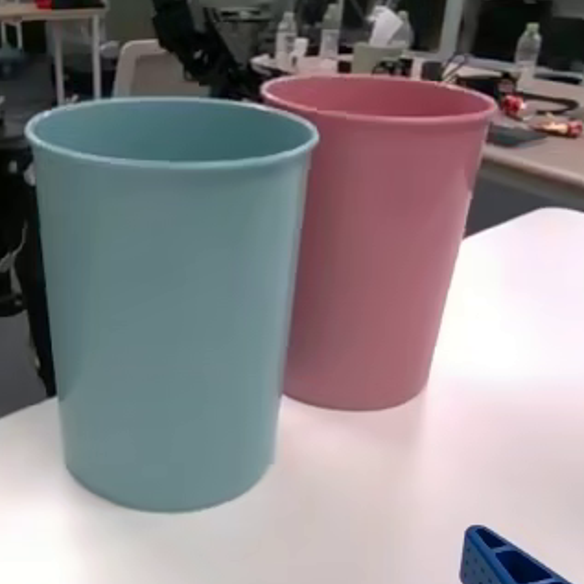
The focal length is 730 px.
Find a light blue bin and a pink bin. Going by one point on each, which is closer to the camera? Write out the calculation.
Light blue bin: at (172, 301), depth ≈ 37.6 cm
Pink bin: at (374, 238), depth ≈ 48.2 cm
Comparison: 37.6 < 48.2
Closer to the camera: light blue bin
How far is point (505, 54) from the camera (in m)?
6.828
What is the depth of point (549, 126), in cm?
185.0
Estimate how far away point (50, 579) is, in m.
0.406
